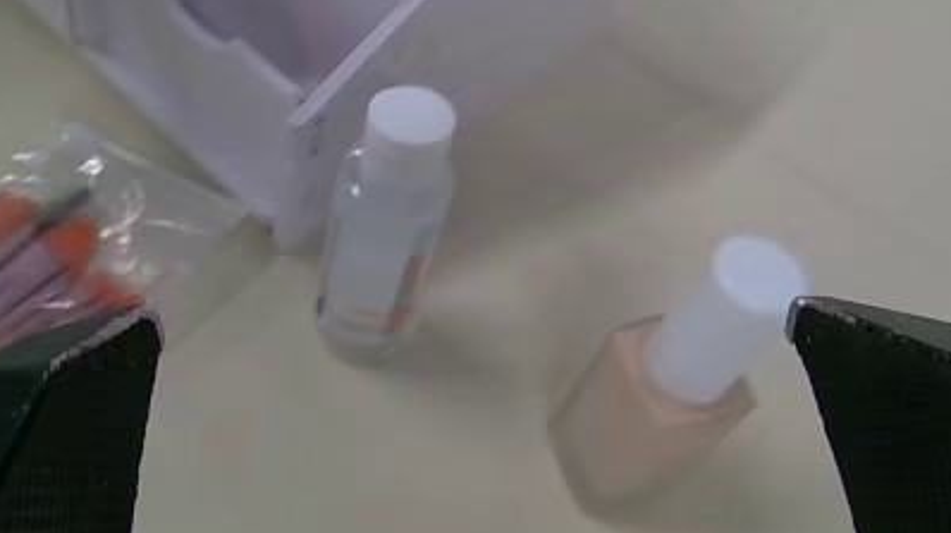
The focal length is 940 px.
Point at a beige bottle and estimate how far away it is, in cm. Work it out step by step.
Pixel: (679, 376)
Endpoints: (638, 323), (729, 431)
Size in the image = √((729 − 638)² + (431 − 323)²) = 141 px
True size ≈ 3.7 cm
Distance from the camera = focal length × true size / size in the image = 940 × 3.7 / 141 = 24.7 cm
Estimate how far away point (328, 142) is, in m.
0.30
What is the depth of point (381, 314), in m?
0.29
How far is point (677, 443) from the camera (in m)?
0.25
